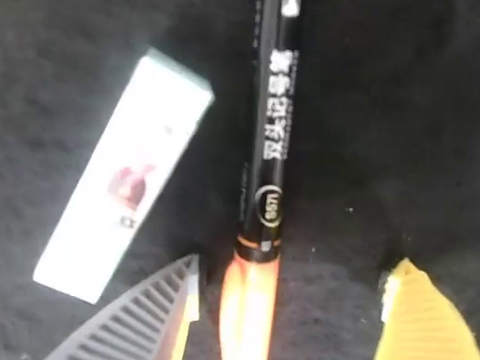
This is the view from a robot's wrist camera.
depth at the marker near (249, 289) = 0.130 metres
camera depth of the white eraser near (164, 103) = 0.111 metres
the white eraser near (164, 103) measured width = 0.021 metres
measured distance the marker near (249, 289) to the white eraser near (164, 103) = 0.063 metres
